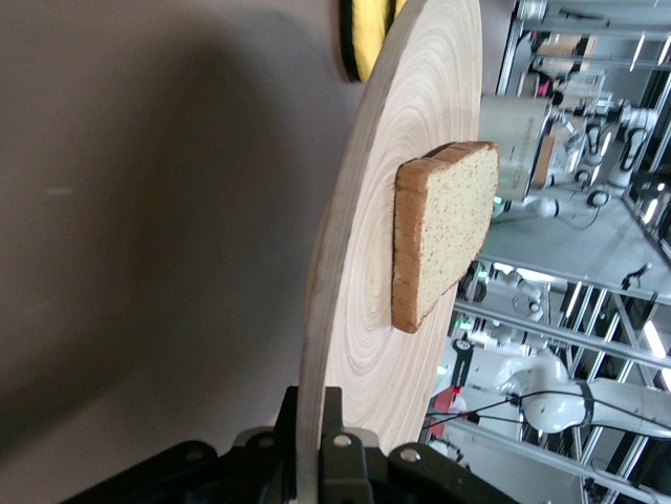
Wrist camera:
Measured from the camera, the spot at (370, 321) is 206mm away.
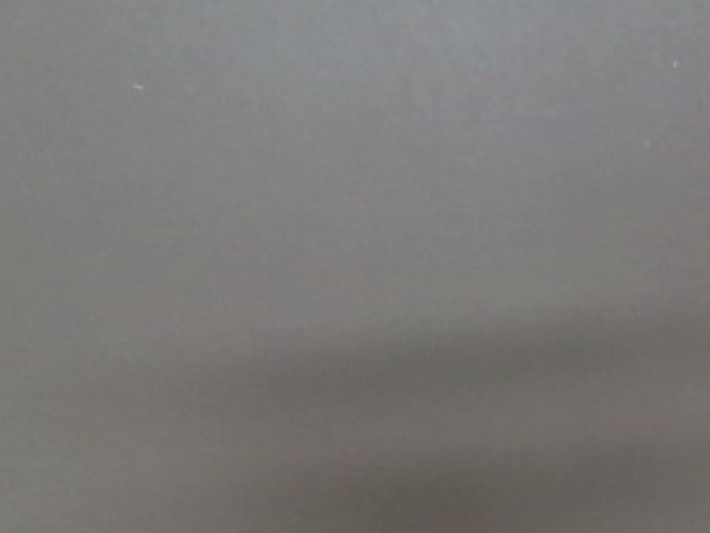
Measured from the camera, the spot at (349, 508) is 564mm away.
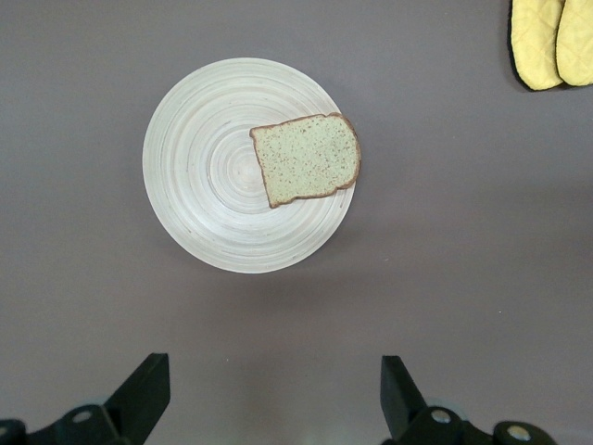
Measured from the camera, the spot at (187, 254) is 569mm away.
